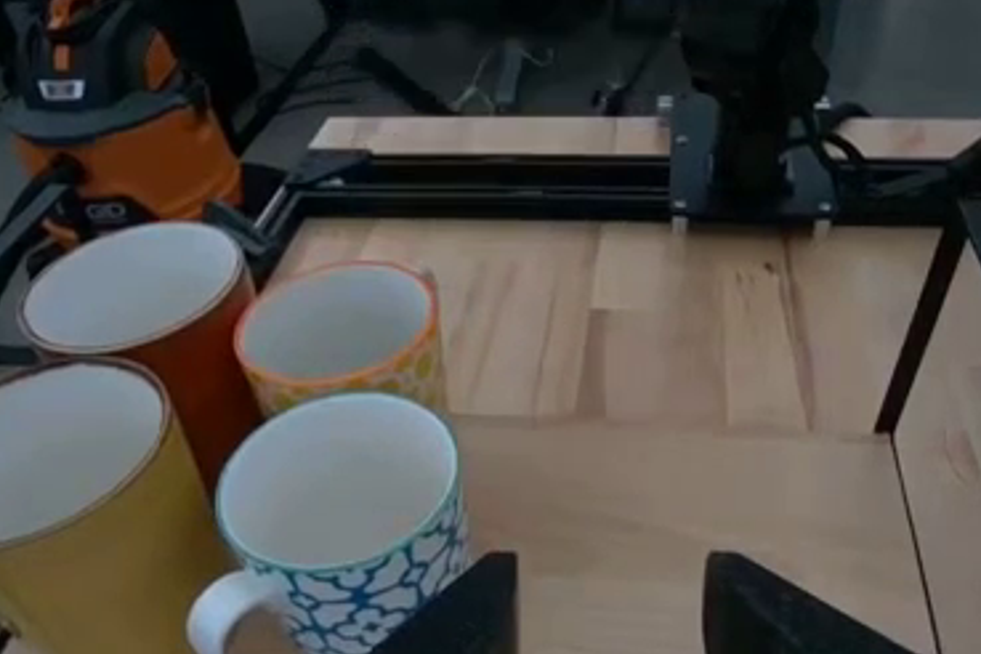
- In a y-up frame laid over the photo, is the y component of the offset vector from the tan-yellow mug at (49,509) toward the yellow-patterned mug at (338,333) negative or positive?
- positive
- Would the teal mug at (338,485) have to shift right in the image to move horizontally toward the tan-yellow mug at (49,509)?
- no
- A pointer held at the teal mug at (338,485) should indicate the tan-yellow mug at (49,509). Which way in the image does it aim horizontally, left or right?
- left
- Suppose you stand behind the camera facing the same way. Which shoulder, right or left, is the yellow-patterned mug at (338,333) farther from?
- right
